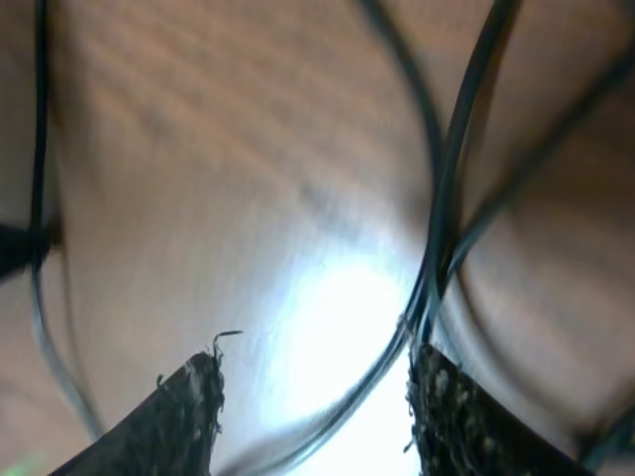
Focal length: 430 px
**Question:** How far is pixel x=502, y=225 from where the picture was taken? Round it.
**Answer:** 0.13 meters.

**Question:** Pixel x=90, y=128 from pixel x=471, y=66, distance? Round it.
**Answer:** 0.16 meters.

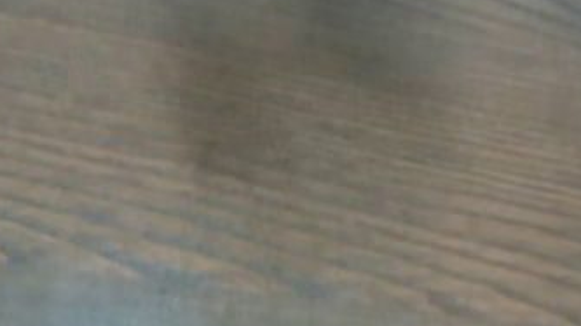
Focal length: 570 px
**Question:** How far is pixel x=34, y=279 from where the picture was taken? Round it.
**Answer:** 0.31 meters.

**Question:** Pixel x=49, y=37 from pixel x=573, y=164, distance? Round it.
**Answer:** 0.34 meters.

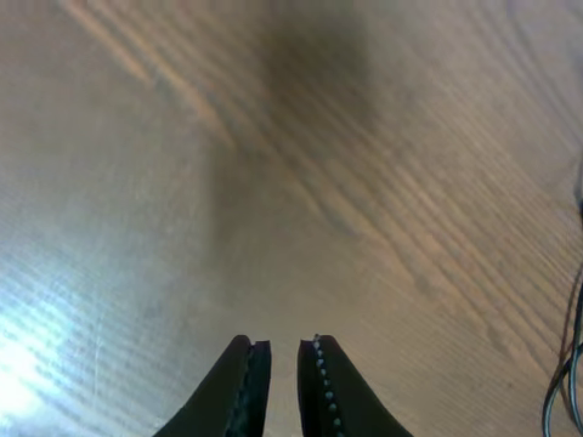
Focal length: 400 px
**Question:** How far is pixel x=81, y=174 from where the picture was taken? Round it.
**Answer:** 0.22 meters.

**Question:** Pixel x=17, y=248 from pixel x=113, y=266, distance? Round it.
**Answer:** 0.05 meters.

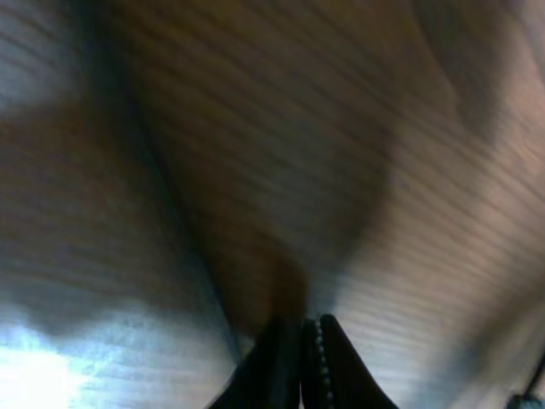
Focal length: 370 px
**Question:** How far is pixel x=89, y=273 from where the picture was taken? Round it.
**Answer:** 0.07 meters.

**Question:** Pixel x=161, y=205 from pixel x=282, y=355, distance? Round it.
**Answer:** 0.04 meters.

